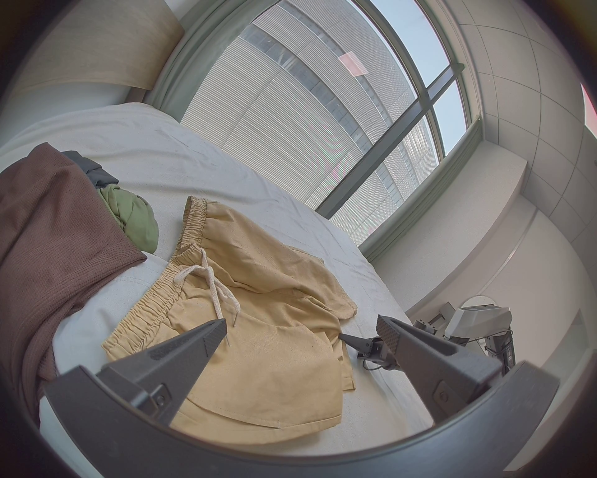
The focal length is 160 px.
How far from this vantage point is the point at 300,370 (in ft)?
0.582

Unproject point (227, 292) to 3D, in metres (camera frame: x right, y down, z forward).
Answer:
(-0.096, 0.072, 0.204)

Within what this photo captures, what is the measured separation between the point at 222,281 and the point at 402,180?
77.38 inches

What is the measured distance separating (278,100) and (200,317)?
1252 millimetres

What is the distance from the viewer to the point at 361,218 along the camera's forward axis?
169.3 cm

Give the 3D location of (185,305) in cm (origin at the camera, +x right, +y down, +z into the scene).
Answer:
(-12.4, 7.2, 14.7)

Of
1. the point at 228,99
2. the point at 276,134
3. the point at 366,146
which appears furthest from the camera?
the point at 366,146

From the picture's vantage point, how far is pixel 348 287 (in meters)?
0.585

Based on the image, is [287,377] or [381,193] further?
[381,193]

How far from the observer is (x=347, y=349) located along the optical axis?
0.319m

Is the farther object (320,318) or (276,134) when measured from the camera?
(276,134)

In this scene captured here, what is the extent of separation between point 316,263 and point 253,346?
272mm

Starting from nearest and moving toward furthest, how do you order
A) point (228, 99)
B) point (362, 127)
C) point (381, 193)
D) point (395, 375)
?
point (395, 375)
point (228, 99)
point (362, 127)
point (381, 193)

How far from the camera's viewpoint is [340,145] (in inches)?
47.72

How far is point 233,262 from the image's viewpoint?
23.5 cm

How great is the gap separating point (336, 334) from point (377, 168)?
1522 millimetres

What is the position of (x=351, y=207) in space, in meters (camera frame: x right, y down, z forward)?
(0.538, -0.326, 1.556)

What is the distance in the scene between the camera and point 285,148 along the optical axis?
1.103 meters

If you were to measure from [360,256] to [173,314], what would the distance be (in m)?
1.316

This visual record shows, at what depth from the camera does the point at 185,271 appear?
0.166 metres

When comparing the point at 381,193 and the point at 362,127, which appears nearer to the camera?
the point at 362,127

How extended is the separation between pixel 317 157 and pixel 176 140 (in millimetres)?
1020

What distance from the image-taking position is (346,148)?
1.254 metres
